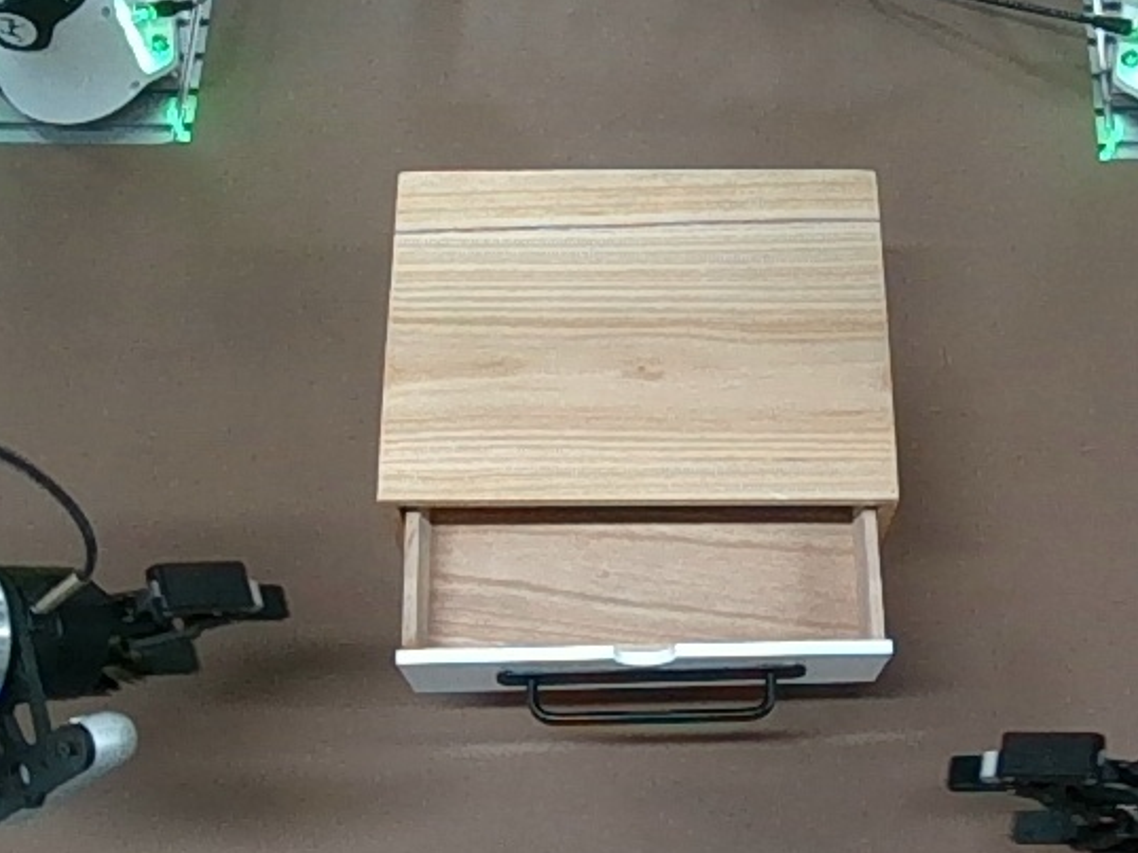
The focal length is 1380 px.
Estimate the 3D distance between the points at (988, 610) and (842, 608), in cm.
19.7
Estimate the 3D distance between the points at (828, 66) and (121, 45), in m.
0.64
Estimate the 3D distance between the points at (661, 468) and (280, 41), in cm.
68.0
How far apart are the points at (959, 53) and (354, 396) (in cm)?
65.1
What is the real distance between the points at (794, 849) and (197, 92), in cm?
88.0
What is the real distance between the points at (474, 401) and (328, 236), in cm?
38.8
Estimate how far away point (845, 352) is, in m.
0.95
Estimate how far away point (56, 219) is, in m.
1.24
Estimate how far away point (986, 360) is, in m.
1.19
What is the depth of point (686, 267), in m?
0.97
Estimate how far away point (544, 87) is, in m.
1.27
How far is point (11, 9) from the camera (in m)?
1.15
